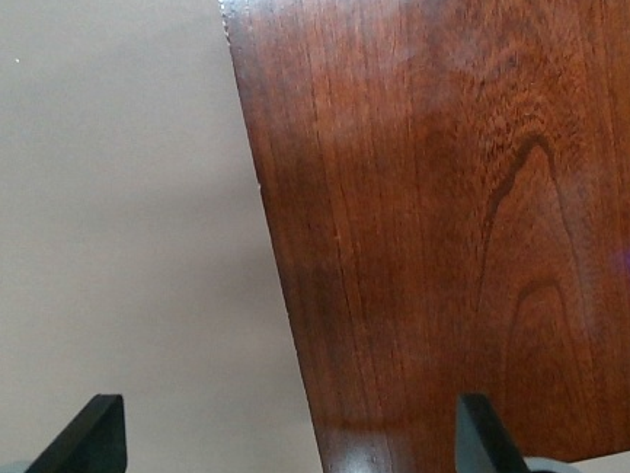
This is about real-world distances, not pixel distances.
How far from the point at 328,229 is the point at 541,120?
134 mm

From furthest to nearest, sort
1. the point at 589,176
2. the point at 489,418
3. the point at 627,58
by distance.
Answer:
1. the point at 589,176
2. the point at 627,58
3. the point at 489,418

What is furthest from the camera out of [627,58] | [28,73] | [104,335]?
[104,335]

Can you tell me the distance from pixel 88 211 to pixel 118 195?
0.107ft

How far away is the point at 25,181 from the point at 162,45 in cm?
17.6

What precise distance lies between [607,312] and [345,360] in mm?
166

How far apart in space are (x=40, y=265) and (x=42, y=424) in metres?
0.175

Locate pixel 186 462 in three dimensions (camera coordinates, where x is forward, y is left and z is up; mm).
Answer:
(617, 136, -240)

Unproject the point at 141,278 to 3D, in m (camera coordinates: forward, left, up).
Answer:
(0.547, 0.166, -0.040)

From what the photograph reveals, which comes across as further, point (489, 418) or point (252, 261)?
point (252, 261)

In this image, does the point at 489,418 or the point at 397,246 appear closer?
the point at 489,418

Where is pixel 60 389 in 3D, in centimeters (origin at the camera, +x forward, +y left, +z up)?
(58.1, 25.6, -15.3)

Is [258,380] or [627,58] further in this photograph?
[258,380]

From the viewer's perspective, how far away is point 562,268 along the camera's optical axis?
0.337 m

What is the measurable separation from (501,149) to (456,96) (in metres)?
0.040

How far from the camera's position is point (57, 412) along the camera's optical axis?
0.589 meters

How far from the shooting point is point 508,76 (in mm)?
298

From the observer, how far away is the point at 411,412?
0.365m

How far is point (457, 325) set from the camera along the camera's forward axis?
13.61 inches

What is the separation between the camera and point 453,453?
377mm

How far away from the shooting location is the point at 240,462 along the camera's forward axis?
0.621 meters

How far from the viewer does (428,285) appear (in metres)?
0.336

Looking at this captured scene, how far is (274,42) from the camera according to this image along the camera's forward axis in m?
0.287
